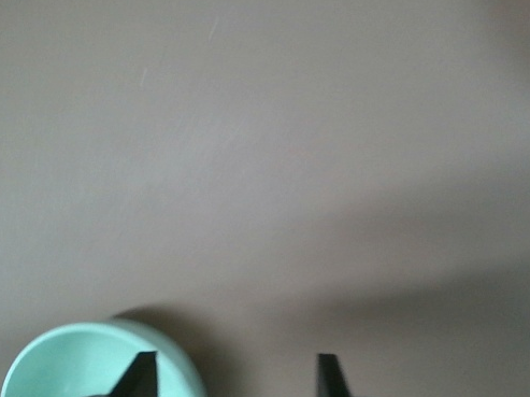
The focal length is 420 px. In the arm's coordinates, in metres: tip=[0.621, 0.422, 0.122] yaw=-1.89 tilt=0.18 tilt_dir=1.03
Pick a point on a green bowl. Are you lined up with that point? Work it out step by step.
Green bowl: at (76, 360)
Where the gripper would land: (280, 296)
Gap right in the image: about -0.144 m
Gap up in the image: about -0.048 m
Image right, in the arm's axes = (cos(yaw), sin(yaw)) = (cos(-1.89), sin(-1.89)) = (-0.314, -0.949)
Image up, in the arm's axes = (-sin(yaw), cos(yaw)) = (0.949, -0.314)
Move = gap right * image right + gap up * image up = -0.144 * (-0.314, -0.949) + (-0.048) * (0.949, -0.314) = (0.000, 0.152) m
New position = tip + move = (0.621, 0.422) + (0.000, 0.152) = (0.621, 0.574) m
Distance to move = sqrt(0.000^2 + 0.152^2) = 0.152 m
Lined up (within 0.02 m)? 0.152 >= 0.02, so no
